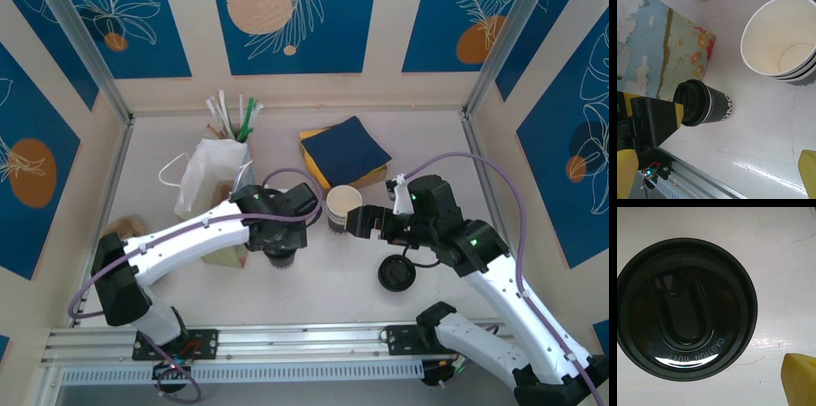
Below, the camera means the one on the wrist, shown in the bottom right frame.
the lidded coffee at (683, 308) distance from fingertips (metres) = 0.035
